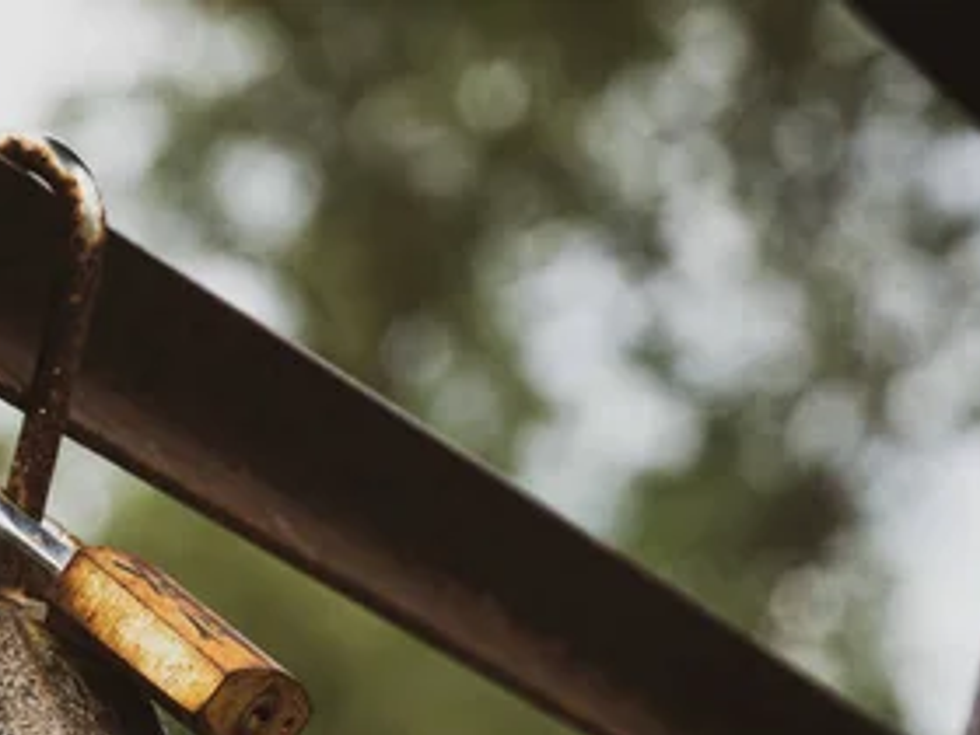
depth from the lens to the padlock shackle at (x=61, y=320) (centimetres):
64
